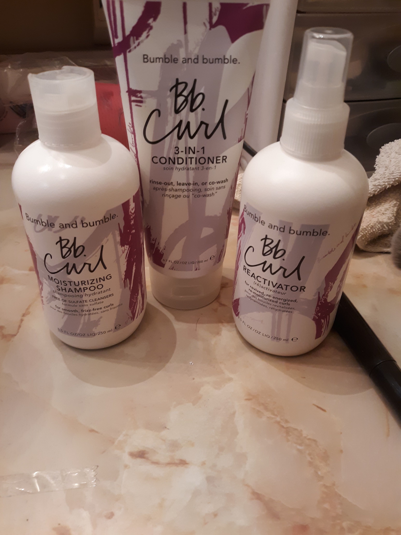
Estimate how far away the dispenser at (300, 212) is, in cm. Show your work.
Endpoints: (321, 28), (288, 355)
Actual size ≈ 17.1 cm
Size in the image = √((321 − 288)² + (355 − 28)²) = 329 px
Focal length ≈ 430 px
Distance = focal length × actual size / size in the image = 430 × 17.1 / 329 = 22.3 cm
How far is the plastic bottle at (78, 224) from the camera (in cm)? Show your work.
Endpoints: (48, 71), (117, 343)
Actual size ≈ 15.1 cm
Size in the image = √((117 − 48)² + (343 − 71)²) = 281 px
Distance = focal length × actual size / size in the image = 430 × 15.1 / 281 = 23.1 cm
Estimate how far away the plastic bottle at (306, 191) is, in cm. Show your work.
Endpoints: (317, 28), (290, 355)
Actual size ≈ 17.1 cm
Size in the image = √((317 − 290)² + (355 − 28)²) = 328 px
Distance = focal length × actual size / size in the image = 430 × 17.1 / 328 = 22.4 cm
